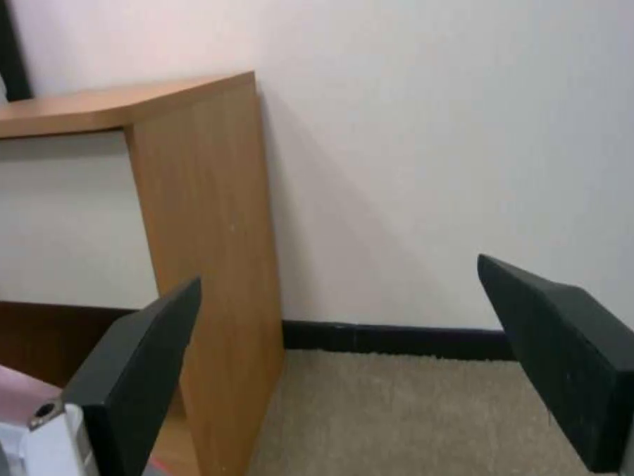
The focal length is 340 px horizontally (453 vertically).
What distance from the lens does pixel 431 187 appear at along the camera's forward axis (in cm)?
61.0

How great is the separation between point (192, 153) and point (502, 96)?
1.550ft

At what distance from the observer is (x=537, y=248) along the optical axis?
24.02 inches

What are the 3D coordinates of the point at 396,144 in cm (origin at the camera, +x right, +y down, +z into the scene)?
(13.7, -12.1, 59.7)

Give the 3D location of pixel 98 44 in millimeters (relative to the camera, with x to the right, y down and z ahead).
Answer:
(-409, -272, 635)

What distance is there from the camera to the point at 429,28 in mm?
533

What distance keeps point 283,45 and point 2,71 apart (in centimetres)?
54.1

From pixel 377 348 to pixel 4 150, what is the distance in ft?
2.131

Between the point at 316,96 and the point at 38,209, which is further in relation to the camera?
the point at 316,96

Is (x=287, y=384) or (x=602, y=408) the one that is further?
(x=287, y=384)

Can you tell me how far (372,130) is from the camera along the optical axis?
59.7cm

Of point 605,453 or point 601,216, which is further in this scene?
point 601,216

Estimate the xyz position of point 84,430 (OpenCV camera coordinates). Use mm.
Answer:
(-49, 31, 71)

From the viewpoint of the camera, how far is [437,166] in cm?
59.6

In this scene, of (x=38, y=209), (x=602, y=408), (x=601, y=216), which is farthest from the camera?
(x=601, y=216)

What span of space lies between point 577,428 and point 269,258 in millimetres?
605

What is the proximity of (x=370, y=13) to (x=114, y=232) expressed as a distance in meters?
0.437

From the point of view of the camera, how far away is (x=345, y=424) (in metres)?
0.629

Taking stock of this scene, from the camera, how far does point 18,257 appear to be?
15.28 inches

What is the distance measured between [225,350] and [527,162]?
1.749ft

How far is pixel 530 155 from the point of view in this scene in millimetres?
564

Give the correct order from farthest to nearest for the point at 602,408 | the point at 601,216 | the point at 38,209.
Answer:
the point at 601,216 > the point at 38,209 > the point at 602,408

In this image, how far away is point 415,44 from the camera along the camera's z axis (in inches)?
21.39
